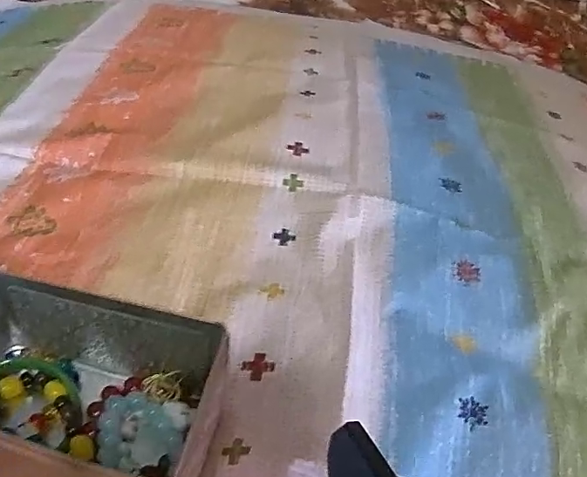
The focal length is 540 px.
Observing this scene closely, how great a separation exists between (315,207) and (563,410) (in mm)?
236

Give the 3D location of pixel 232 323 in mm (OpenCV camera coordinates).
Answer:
(-37, 52, 328)

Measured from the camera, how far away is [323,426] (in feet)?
0.896

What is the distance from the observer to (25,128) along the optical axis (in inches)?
18.06

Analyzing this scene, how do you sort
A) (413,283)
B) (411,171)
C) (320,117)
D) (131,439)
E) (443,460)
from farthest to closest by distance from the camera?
(320,117), (411,171), (413,283), (443,460), (131,439)

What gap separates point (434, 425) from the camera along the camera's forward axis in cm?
29.1

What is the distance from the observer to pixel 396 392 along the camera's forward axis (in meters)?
0.304

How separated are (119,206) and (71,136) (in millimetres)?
115

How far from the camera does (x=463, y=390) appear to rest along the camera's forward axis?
31.4cm

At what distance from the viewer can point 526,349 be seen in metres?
0.346

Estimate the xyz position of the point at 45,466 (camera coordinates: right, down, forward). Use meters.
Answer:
(-0.097, 0.092, 0.184)

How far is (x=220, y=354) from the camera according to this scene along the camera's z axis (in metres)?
0.232

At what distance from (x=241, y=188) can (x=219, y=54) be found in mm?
261

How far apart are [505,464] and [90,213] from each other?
0.337 metres

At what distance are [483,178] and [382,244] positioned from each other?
163 millimetres

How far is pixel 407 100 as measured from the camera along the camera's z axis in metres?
0.580

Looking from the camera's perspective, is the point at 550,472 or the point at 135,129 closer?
the point at 550,472

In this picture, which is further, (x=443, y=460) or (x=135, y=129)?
(x=135, y=129)

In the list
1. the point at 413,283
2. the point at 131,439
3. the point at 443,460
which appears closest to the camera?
the point at 131,439

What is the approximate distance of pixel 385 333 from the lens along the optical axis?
0.336 m

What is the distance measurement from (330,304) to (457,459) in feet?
0.420

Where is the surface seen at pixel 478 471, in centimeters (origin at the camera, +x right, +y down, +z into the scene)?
(11.2, 12.6, 27.3)

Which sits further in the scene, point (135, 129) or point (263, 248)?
point (135, 129)
